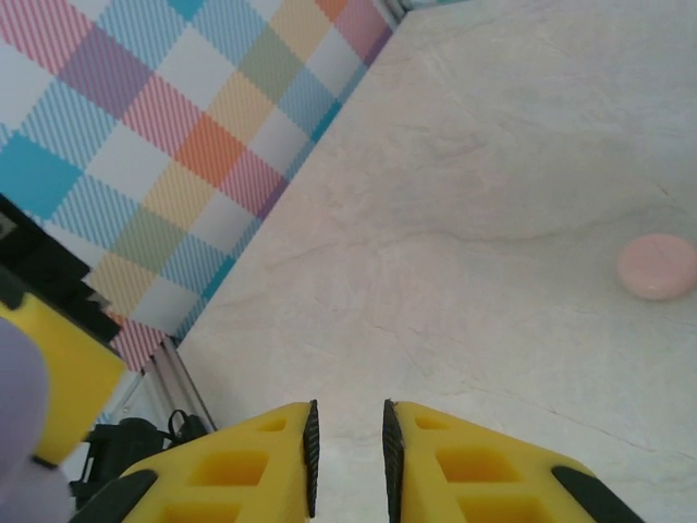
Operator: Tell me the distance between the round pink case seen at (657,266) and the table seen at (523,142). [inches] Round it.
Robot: 8
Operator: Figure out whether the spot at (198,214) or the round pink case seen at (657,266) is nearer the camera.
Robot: round pink case seen at (657,266)
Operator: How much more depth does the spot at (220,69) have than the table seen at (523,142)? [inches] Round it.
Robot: 8
